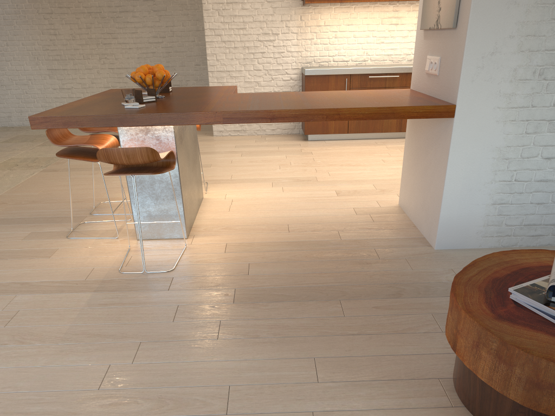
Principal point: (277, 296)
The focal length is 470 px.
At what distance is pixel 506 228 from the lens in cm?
314

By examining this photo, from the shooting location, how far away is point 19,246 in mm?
3432

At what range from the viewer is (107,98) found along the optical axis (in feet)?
11.6

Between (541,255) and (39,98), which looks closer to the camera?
(541,255)

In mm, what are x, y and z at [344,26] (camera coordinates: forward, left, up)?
(6453, -914, 3686)

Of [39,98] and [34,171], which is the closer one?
[34,171]

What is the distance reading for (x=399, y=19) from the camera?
6.43m

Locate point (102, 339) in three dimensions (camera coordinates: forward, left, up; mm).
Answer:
(2330, 862, -214)

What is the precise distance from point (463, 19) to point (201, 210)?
234 cm

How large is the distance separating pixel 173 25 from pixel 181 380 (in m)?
7.57

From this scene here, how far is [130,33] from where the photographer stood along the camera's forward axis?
25.5 feet

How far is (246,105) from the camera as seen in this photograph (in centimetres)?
294

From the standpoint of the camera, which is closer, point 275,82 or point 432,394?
point 432,394

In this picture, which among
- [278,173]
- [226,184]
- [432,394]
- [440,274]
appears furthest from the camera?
[278,173]

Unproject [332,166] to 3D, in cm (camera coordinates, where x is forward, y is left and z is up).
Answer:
(533, -62, 147)

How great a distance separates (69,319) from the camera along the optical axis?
250cm

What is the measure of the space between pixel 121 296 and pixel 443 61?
2433 mm

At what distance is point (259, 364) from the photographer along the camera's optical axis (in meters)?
2.12

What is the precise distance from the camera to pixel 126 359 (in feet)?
7.15

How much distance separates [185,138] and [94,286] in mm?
1359

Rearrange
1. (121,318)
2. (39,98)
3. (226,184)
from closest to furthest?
(121,318)
(226,184)
(39,98)

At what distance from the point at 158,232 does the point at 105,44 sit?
609 centimetres

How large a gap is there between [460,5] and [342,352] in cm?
208
